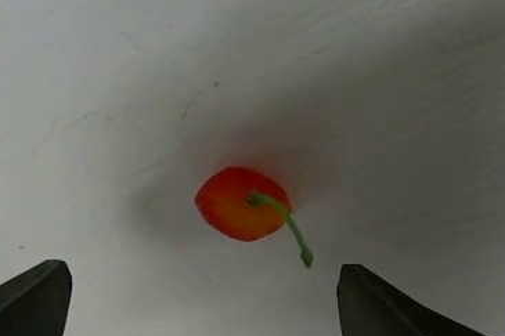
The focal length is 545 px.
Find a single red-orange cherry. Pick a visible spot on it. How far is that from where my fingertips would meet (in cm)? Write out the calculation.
Where the fingertips would meet: pixel (201, 275), depth ≈ 14.9 cm
Single red-orange cherry: pixel (239, 203), depth ≈ 14.6 cm
Ahead = object depth - fingertip depth = 14.6 - 14.9 = -0.3 cm
Right of the fingertips ≈ 1.0 cm
Down from the fingertips ≈ -1.9 cm
Distance = √(ahead² + right² + down²) = √((-0.3)² + 1.0² + (-1.9)²) = 2.2 cm
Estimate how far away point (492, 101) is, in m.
0.12
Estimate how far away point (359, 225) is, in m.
0.16
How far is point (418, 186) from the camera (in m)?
0.14
